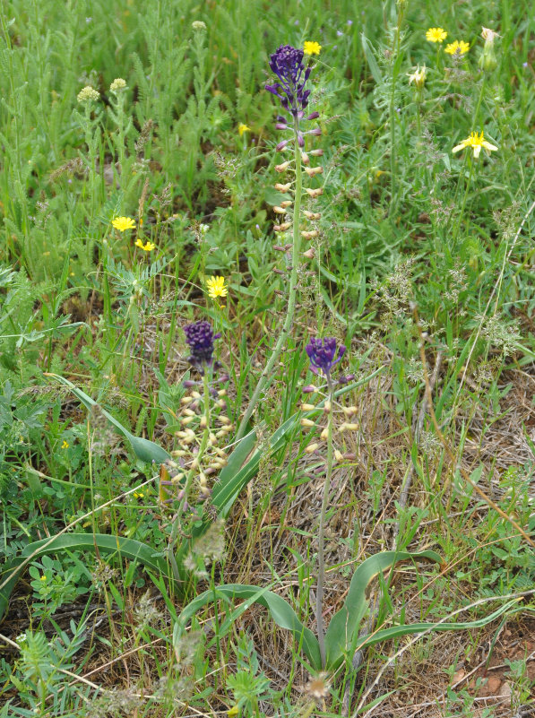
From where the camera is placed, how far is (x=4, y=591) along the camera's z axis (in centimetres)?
237

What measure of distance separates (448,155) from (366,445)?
1.58 metres

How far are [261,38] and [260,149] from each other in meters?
0.72

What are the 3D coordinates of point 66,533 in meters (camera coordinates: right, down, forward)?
(-0.64, 0.55, 2.32)

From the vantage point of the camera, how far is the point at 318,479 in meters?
2.83

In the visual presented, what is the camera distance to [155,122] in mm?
4020

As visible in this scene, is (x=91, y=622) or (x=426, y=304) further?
(x=426, y=304)

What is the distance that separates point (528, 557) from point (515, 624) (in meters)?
0.22

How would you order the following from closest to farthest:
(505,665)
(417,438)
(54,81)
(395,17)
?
(505,665)
(417,438)
(395,17)
(54,81)

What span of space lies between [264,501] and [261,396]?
0.54m

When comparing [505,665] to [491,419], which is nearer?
[505,665]

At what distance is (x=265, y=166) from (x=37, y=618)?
2579mm

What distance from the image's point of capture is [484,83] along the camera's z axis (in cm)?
301

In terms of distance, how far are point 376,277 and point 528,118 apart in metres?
1.40

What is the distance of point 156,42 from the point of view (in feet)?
12.1

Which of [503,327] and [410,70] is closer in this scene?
[503,327]

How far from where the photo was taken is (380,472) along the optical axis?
9.11ft

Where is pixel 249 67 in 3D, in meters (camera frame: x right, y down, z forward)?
(-0.10, -1.63, 4.09)

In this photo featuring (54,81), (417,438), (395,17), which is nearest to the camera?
(417,438)

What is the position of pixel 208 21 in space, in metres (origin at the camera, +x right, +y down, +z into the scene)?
(-0.36, -2.03, 4.39)

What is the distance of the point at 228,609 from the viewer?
7.22ft

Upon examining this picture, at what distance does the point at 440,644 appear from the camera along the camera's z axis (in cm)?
238

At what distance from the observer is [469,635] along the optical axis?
2.39 metres
